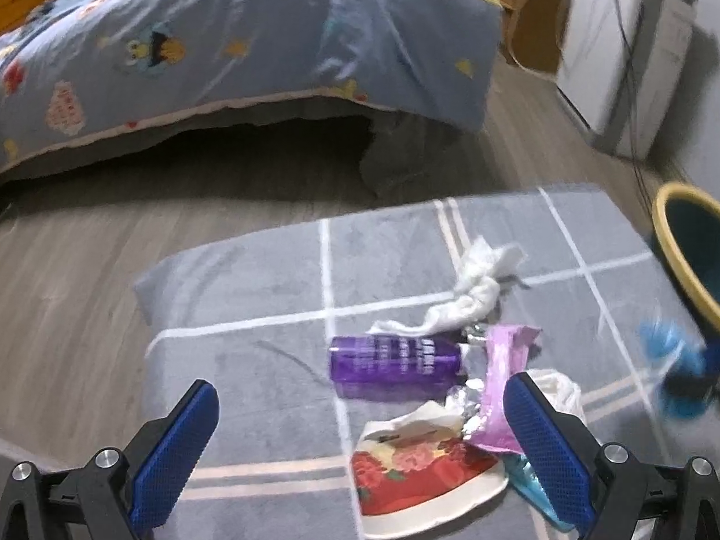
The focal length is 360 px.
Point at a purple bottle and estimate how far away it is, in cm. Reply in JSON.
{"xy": [392, 363], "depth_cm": 22.9}
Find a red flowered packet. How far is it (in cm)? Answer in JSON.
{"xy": [421, 473], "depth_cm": 19.0}
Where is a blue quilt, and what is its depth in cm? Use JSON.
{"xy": [247, 32], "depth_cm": 48.6}
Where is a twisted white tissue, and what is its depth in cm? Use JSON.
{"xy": [478, 287], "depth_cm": 26.4}
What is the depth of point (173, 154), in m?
0.845
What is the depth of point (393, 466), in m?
0.193
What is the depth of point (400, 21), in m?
0.449
